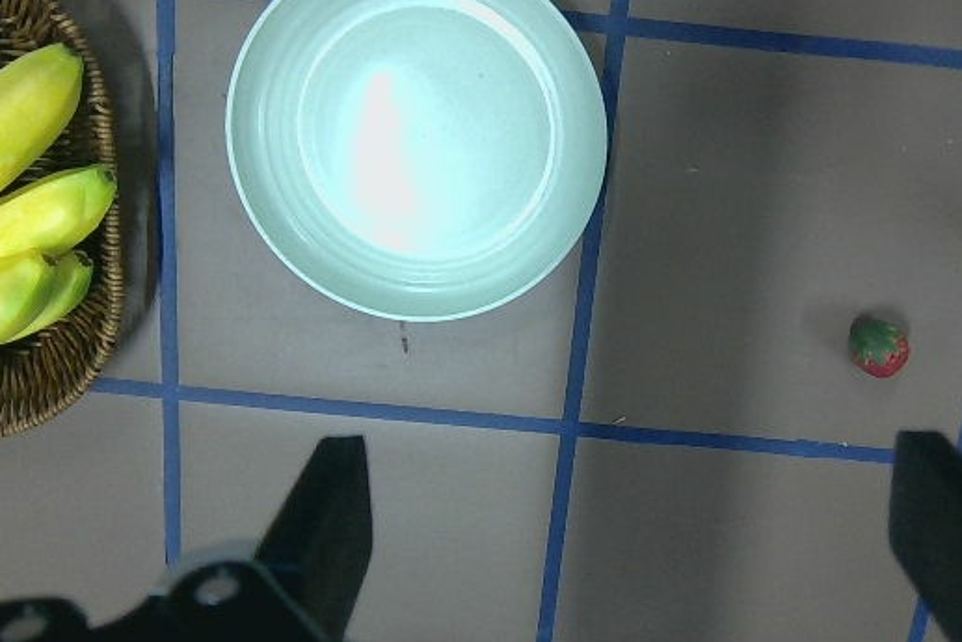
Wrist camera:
A gripper closing on the strawberry at (879,347) needs an opening of about 31 millimeters.
The estimated distance from the strawberry at (879,347) to the plate at (415,138) is 275 millimeters.
